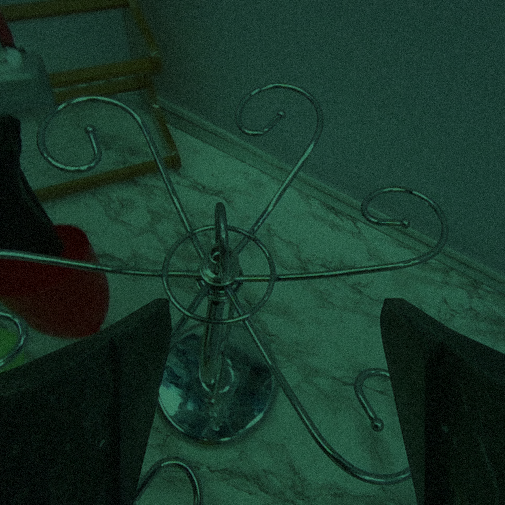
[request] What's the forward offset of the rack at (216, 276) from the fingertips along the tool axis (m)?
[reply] 0.041 m
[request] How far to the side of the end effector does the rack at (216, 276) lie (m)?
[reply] left by 0.031 m
